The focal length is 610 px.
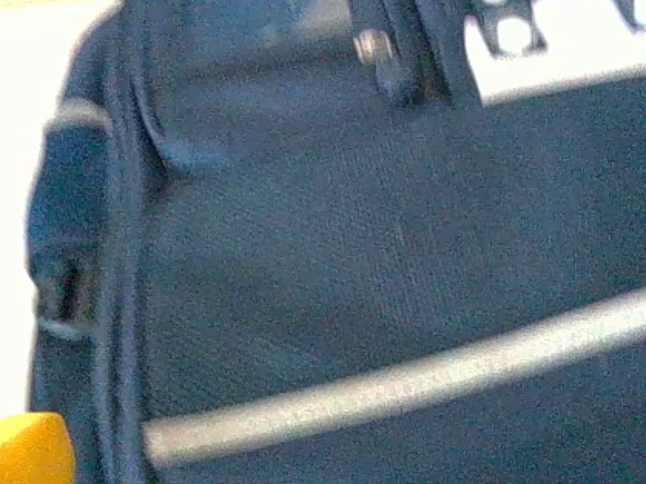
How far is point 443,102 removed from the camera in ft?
0.750

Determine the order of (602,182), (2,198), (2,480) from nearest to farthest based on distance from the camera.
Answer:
(2,480) → (602,182) → (2,198)

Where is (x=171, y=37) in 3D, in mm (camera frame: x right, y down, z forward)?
(-68, -93, 277)

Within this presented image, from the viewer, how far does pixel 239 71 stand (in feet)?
0.843

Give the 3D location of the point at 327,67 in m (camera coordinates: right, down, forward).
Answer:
(0.002, -0.073, 0.250)

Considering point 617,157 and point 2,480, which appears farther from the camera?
point 617,157

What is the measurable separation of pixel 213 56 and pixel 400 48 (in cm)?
8.2

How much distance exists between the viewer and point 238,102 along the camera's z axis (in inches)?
9.67

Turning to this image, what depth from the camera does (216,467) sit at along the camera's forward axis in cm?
16.1

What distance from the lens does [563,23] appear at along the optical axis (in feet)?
0.808

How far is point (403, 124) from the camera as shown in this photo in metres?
0.219

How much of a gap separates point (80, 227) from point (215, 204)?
6.1 cm

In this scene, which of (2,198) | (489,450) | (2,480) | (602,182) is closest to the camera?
(2,480)

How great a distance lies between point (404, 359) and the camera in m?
0.170

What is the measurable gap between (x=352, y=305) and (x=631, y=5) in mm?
185

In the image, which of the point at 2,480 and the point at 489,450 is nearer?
the point at 2,480

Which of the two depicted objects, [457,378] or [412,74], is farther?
[412,74]

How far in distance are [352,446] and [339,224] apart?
71mm

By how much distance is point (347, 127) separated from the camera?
0.742ft

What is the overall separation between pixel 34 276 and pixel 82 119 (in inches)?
2.95

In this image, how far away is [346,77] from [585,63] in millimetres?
95

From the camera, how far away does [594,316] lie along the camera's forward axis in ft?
0.543

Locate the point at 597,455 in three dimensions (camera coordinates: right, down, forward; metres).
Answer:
(0.068, 0.053, 0.147)
